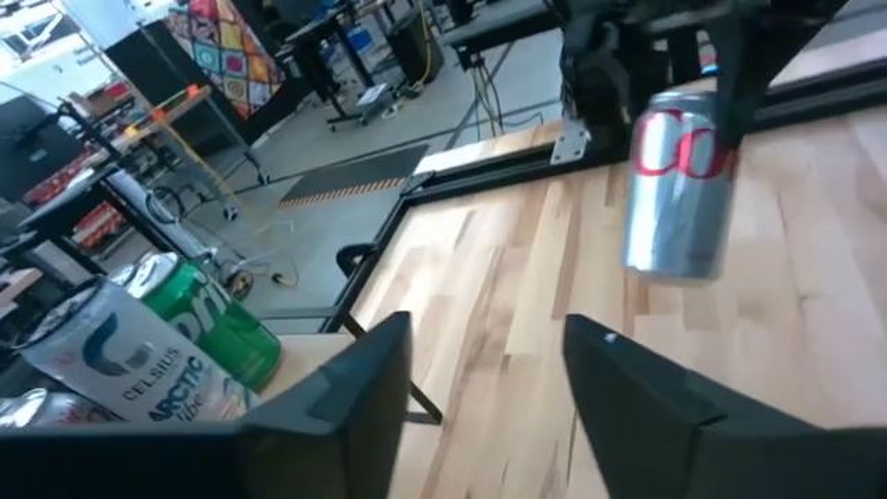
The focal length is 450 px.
### Is the white can at x=103, y=345 inside 100 millimetres of the manipulator's finger tips? (Y/N)
N

### Break down the path from the hand to the silver can at x=682, y=178 into its three gripper-frame parts.
right 133 millimetres, up 5 millimetres and forward 177 millimetres

### Are the gripper fingertips closer than 140 millimetres to the green can at x=164, y=282? (Y/N)
N

